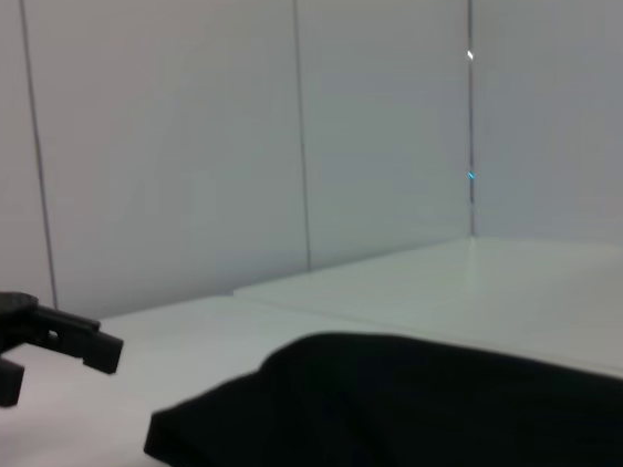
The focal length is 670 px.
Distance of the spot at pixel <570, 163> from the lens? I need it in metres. 1.116
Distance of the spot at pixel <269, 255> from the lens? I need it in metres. 1.018
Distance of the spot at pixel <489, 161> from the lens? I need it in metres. 1.231
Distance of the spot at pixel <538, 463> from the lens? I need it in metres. 0.349
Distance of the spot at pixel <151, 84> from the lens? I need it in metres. 0.885
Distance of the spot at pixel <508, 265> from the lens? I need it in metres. 0.981
